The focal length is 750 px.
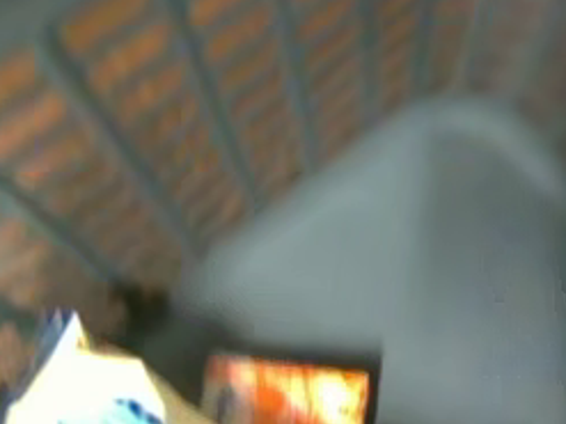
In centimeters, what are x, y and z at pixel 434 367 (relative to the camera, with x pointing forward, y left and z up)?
(36.8, -7.4, -7.5)

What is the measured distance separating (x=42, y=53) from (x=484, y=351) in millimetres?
260

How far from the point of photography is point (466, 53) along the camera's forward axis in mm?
364

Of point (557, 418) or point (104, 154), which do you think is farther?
point (557, 418)

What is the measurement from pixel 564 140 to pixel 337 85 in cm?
12.8

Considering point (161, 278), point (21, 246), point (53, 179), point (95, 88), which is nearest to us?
point (95, 88)

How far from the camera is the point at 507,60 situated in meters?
0.357

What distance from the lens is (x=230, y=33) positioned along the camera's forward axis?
245 millimetres

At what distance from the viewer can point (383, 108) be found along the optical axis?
14.86 inches

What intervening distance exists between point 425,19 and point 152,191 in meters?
0.142

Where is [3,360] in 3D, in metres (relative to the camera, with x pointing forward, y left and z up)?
(0.332, 0.119, -0.063)

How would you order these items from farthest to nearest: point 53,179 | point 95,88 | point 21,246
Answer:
point 21,246, point 53,179, point 95,88

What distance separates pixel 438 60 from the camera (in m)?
0.366

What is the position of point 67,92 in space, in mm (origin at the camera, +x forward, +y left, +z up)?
(217, 62, 35)

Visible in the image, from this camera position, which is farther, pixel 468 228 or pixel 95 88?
pixel 468 228

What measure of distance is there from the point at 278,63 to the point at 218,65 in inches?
1.24

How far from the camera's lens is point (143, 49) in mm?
223

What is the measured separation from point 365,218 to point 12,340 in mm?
177

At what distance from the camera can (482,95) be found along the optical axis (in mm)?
388

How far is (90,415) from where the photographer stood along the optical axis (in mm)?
302

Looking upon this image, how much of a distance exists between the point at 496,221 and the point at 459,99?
68 mm

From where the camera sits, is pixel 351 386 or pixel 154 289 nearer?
pixel 351 386

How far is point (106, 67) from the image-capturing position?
0.219m
